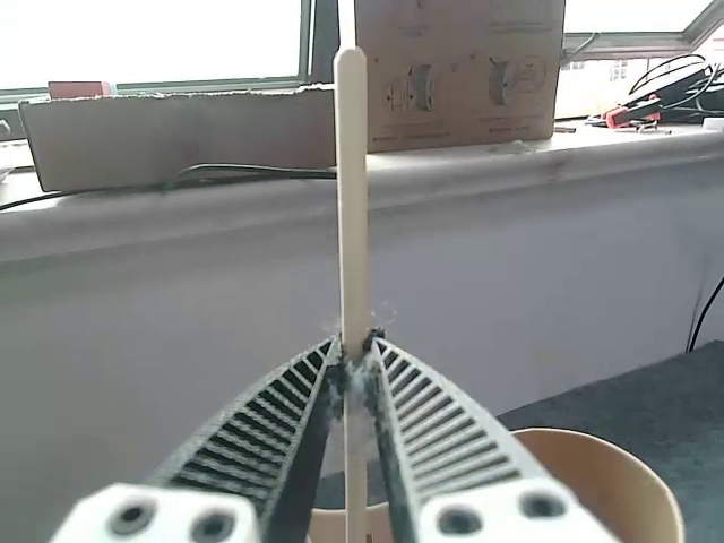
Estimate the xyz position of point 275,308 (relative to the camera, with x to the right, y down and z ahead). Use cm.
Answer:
(-6.4, 2.9, 38.3)

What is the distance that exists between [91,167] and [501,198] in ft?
0.998

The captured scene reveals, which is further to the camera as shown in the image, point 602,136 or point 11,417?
point 602,136

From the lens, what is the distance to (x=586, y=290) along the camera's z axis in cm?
51.2

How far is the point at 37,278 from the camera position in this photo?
0.312m

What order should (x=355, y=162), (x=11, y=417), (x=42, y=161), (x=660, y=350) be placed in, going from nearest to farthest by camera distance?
(x=355, y=162)
(x=42, y=161)
(x=11, y=417)
(x=660, y=350)

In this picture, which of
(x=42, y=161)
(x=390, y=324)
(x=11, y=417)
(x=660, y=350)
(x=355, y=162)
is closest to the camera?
(x=355, y=162)

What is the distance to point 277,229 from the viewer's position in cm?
36.0

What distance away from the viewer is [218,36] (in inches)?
24.84

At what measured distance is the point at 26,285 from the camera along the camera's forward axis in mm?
311

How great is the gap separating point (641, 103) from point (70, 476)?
0.596m

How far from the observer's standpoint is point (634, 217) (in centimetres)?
50.4

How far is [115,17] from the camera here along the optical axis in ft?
1.904

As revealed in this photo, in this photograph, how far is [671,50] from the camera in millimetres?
1072

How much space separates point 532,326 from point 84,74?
0.578 m

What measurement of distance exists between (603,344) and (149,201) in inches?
18.63

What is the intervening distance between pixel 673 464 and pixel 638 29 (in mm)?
922

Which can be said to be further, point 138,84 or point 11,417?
point 138,84

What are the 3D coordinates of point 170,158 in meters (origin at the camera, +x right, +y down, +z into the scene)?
(-0.112, -0.065, 0.301)

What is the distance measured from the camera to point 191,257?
0.345 m

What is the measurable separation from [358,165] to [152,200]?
0.217 m

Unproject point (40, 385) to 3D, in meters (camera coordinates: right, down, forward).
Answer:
(-0.210, 0.075, 0.335)

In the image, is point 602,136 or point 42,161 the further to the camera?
point 602,136
